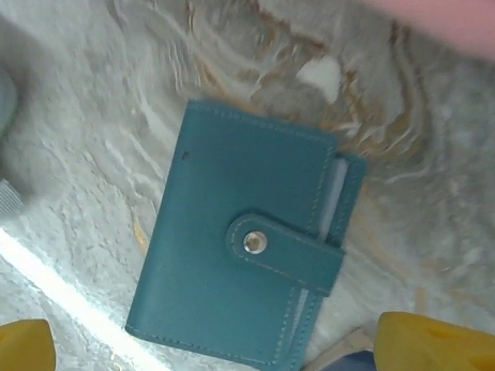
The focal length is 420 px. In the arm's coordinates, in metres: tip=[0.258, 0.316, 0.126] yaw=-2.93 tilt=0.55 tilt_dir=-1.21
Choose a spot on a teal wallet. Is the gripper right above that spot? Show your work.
Teal wallet: at (240, 252)
Where the gripper would land: (232, 279)
Gap right in the image: about 0.004 m
Gap up in the image: about 0.013 m
Image right, in the arm's axes = (cos(yaw), sin(yaw)) = (cos(-2.93), sin(-2.93)) = (-0.978, -0.210)
Image up, in the arm's axes = (-sin(yaw), cos(yaw)) = (0.210, -0.978)
Move = gap right * image right + gap up * image up = 0.004 * (-0.978, -0.210) + 0.013 * (0.210, -0.978) = (-0.001, -0.014) m
Goal = tip + move = (0.258, 0.316) + (-0.001, -0.014) = (0.257, 0.302) m
Length of the move = sqrt((-0.001)^2 + (-0.014)^2) = 0.014 m
Lined up (within 0.02 m)? 0.014 < 0.02, so yes
